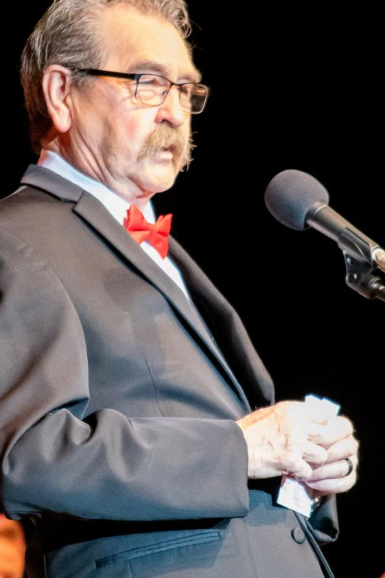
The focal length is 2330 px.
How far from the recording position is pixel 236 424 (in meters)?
2.85

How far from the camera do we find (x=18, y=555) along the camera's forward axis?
24.8 feet

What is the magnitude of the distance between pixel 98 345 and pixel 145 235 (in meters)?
0.51

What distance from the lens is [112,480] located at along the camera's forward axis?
261 centimetres

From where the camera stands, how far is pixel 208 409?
9.94ft

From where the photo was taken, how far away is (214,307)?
3580 mm

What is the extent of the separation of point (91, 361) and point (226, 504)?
0.31 meters

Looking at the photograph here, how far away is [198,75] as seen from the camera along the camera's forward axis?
367cm

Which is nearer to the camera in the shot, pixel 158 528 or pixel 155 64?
pixel 158 528

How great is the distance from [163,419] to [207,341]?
38 centimetres

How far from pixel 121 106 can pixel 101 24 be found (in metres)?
0.18

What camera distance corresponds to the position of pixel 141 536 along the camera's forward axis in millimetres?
2776

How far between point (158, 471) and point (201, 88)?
47.7 inches

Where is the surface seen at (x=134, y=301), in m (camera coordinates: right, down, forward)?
(-0.08, 0.02, 3.03)

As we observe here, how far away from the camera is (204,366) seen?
123 inches

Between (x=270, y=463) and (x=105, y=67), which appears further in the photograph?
(x=105, y=67)

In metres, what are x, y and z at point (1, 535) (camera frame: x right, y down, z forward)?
(-0.62, 0.80, 7.52)

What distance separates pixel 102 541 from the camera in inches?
109

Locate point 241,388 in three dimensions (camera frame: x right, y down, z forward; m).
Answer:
(0.07, 0.15, 3.43)

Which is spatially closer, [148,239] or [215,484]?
[215,484]

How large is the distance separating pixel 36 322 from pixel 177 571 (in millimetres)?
347
